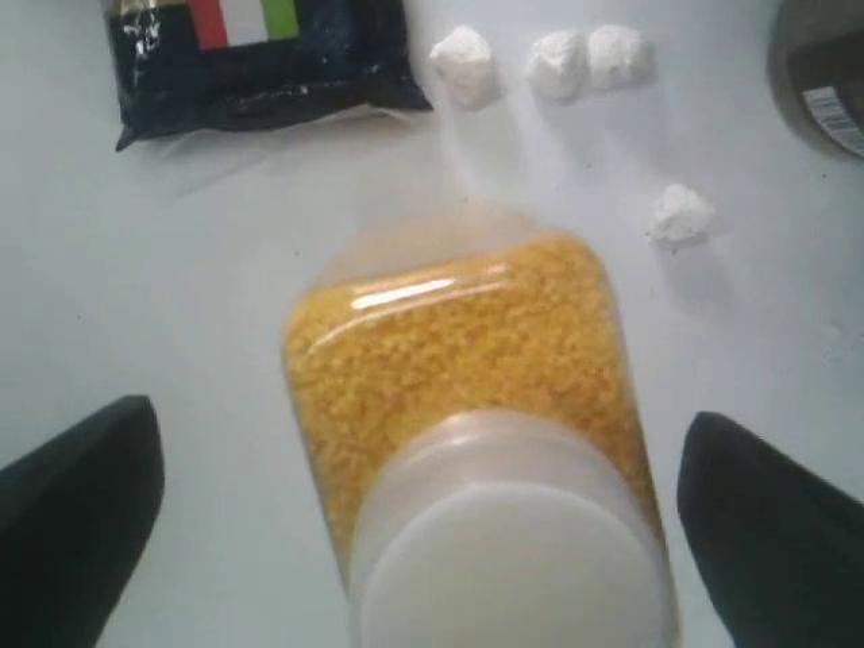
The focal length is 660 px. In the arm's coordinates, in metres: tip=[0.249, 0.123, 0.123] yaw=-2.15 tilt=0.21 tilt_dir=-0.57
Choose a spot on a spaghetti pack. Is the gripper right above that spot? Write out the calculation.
Spaghetti pack: pixel (258, 61)
Going straight down, the gripper lands at: (427, 470)
Error right in the picture ≈ -0.054 m
Error up in the picture ≈ 0.089 m
Picture right, in the arm's axes = (cos(yaw), sin(yaw)) = (cos(-2.15), sin(-2.15)) = (-0.547, -0.837)
Picture up, in the arm's axes = (-sin(yaw), cos(yaw)) = (0.837, -0.547)
Move = error right × picture right + error up × picture up = -0.054 × (-0.547, -0.837) + 0.089 × (0.837, -0.547) = (0.104, -0.003) m
Target = tip + move = (0.249, 0.123) + (0.104, -0.003) = (0.353, 0.120) m
Distance to move = √(0.104² + (-0.003)²) = 0.104 m
Lined up (within 0.02 m)? 0.104 ≥ 0.02, so no
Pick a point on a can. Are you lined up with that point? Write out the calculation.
Can: pixel (824, 69)
Going straight down, the gripper lands at: (427, 470)
Error right in the picture ≈ 0.113 m
Error up in the picture ≈ 0.088 m
Picture right, in the arm's axes = (cos(yaw), sin(yaw)) = (cos(-2.15), sin(-2.15)) = (-0.547, -0.837)
Picture up, in the arm's axes = (-sin(yaw), cos(yaw)) = (0.837, -0.547)
Move = error right × picture right + error up × picture up = 0.113 × (-0.547, -0.837) + 0.088 × (0.837, -0.547) = (0.012, -0.143) m
Target = tip + move = (0.249, 0.123) + (0.012, -0.143) = (0.261, -0.020) m
Distance to move = √(0.012² + (-0.143)²) = 0.144 m
Lined up (within 0.02 m)? 0.144 ≥ 0.02, so no
